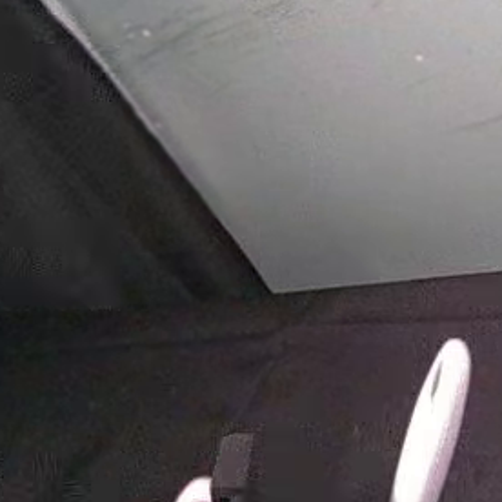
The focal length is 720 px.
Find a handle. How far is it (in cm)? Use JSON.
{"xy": [431, 439], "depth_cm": 15.8}
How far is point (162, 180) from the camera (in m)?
0.962
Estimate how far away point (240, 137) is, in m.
0.920
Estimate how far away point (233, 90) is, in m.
0.874
